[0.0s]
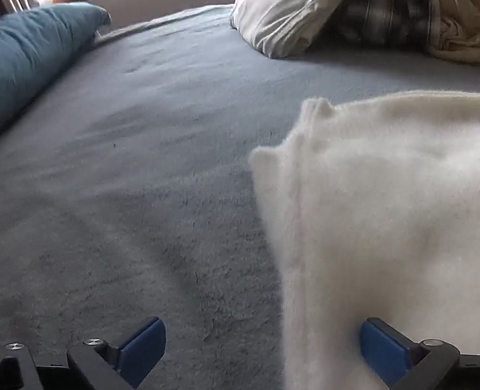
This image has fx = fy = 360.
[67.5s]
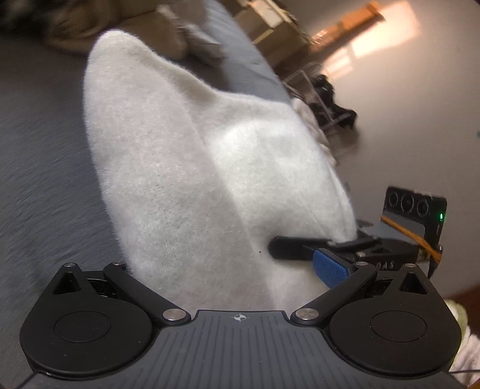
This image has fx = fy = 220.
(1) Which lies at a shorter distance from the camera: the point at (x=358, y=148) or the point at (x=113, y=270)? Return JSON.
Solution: {"estimate": "point at (x=113, y=270)"}
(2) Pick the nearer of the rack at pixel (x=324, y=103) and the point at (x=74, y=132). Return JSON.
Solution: {"estimate": "point at (x=74, y=132)"}
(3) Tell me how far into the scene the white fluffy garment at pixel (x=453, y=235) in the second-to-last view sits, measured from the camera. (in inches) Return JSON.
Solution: {"estimate_in": 6.2}
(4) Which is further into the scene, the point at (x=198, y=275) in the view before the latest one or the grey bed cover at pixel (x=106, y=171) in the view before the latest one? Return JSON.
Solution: {"estimate": "grey bed cover at pixel (x=106, y=171) in the view before the latest one"}
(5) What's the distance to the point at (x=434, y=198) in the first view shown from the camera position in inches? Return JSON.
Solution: {"estimate_in": 7.0}
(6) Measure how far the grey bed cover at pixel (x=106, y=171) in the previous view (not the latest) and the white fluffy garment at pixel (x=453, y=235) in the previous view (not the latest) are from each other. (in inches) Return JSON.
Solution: {"estimate_in": 11.2}
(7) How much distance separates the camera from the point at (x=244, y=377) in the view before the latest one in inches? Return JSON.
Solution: {"estimate_in": 6.0}
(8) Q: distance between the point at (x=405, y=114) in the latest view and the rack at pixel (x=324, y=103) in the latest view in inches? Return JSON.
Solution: {"estimate_in": 25.9}
